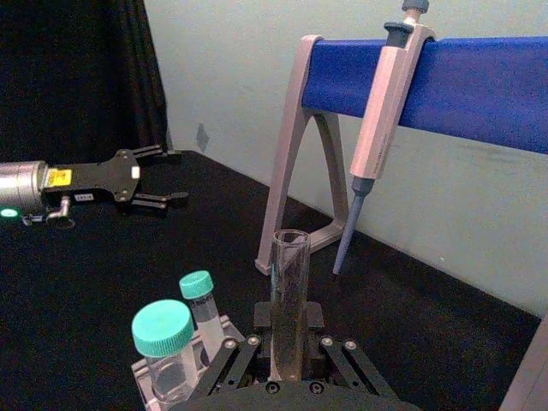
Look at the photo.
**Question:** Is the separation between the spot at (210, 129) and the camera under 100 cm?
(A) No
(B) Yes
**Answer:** B

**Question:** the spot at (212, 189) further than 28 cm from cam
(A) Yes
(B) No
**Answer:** A

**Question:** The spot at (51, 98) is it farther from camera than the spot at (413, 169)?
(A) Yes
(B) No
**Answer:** A

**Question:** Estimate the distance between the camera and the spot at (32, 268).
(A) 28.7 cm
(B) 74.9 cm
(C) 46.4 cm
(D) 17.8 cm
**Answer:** C

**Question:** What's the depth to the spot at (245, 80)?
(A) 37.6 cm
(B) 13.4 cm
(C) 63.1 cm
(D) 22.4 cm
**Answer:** C

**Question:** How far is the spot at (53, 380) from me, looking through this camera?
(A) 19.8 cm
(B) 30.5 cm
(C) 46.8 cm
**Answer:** B

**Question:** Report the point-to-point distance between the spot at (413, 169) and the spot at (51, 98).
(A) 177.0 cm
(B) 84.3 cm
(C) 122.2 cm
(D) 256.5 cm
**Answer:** B

